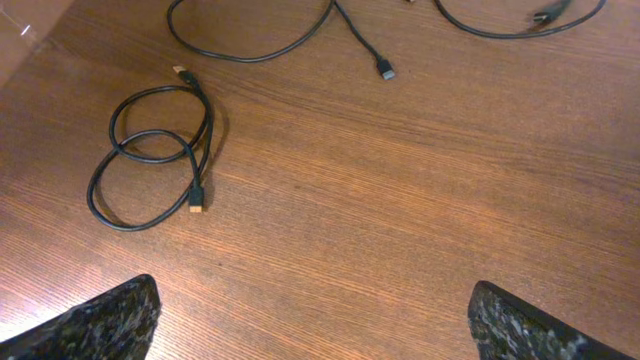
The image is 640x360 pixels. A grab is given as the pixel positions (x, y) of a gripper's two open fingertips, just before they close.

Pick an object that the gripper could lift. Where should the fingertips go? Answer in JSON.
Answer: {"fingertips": [[155, 179], [186, 124]]}

